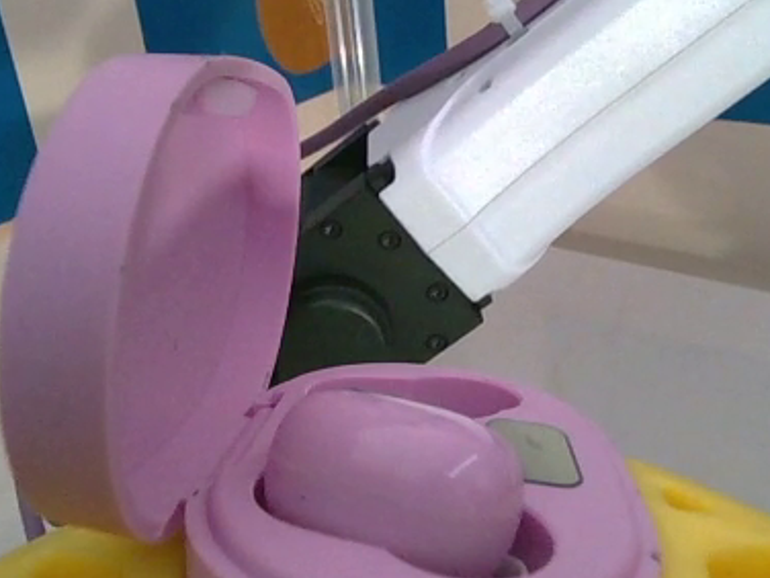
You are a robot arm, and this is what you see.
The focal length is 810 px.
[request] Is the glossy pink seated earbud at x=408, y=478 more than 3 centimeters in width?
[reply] No
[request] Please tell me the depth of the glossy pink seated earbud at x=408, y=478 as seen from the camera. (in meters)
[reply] 0.057 meters
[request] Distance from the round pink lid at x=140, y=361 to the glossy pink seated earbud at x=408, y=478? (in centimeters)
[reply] 2.4 centimeters
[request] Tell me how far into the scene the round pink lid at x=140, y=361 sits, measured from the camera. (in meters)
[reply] 0.065 meters
